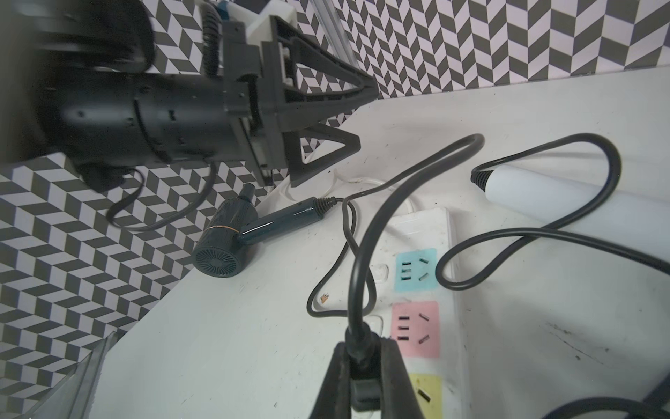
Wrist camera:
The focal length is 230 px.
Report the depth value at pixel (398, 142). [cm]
38.6 cm.
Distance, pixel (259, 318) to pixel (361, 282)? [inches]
approx 9.8 in
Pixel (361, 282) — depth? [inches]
The camera is 3.0 in from pixel (361, 282).
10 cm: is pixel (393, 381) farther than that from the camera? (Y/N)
N
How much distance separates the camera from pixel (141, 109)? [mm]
150 mm or so.
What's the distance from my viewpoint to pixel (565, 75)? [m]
Looks like 0.305 m.
